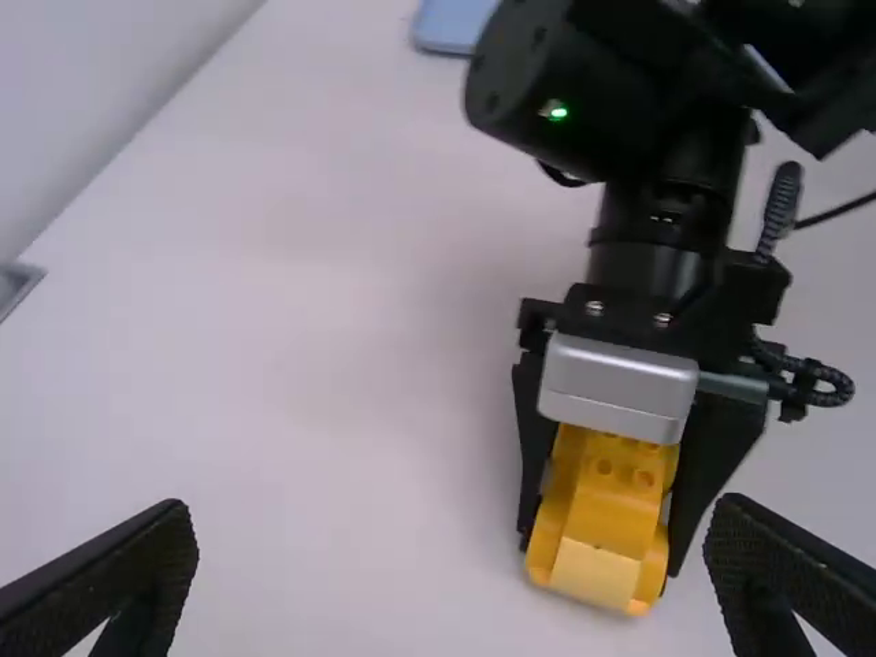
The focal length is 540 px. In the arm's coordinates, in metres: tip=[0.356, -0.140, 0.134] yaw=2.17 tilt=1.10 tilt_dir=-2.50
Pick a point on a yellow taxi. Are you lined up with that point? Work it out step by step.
Yellow taxi: pixel (601, 509)
Where the gripper would land if it went straight down: (489, 646)
Error right in the image ≈ 0.049 m
Error up in the image ≈ 0.043 m
Image right, in the arm's axes = (cos(yaw), sin(yaw)) = (cos(2.17), sin(2.17)) = (-0.564, 0.826)
Image up, in the arm's axes = (-sin(yaw), cos(yaw)) = (-0.826, -0.564)
Move = error right · image right + error up · image up = 0.049 · (-0.564, 0.826) + 0.043 · (-0.826, -0.564) = (-0.063, 0.016) m
New position = tip + move = (0.356, -0.140) + (-0.063, 0.016) = (0.293, -0.124) m
Distance to move = √((-0.063)² + 0.016²) = 0.065 m
Lined up (within 0.02 m)? 0.065 ≥ 0.02, so no
